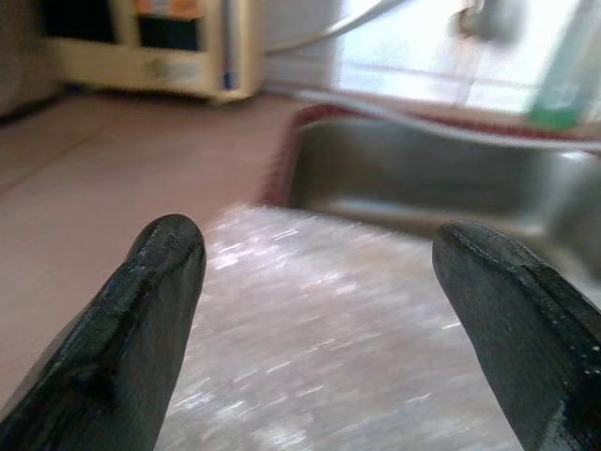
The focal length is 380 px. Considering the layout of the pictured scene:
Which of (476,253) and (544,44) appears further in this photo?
(544,44)

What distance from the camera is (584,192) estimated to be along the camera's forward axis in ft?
1.596

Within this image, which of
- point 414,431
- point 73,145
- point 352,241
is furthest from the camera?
point 73,145

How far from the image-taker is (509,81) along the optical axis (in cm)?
53.8

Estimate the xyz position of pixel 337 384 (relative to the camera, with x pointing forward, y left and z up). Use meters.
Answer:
(0.145, -0.014, -0.060)

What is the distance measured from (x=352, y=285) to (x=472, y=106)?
0.484m

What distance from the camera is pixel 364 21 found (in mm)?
509

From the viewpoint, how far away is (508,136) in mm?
491

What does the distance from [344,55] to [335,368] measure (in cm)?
49.2

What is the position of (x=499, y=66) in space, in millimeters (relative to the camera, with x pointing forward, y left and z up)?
(528, -277, 226)

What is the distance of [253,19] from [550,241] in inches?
19.06

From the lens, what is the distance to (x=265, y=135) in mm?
412

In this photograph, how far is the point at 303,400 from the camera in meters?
0.139

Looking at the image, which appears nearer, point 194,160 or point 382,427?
point 382,427

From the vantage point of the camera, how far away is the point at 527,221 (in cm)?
54.5

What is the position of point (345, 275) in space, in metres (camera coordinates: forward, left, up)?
(0.194, -0.022, -0.025)

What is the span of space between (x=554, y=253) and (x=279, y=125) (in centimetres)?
41.1

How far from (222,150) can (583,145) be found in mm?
448

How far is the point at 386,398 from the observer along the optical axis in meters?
0.142

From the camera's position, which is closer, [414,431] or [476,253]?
[476,253]

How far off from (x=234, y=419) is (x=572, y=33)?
1.874 ft

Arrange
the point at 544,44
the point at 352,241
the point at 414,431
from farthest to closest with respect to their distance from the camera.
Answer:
the point at 544,44
the point at 352,241
the point at 414,431

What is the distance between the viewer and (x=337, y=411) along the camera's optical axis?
0.450 feet
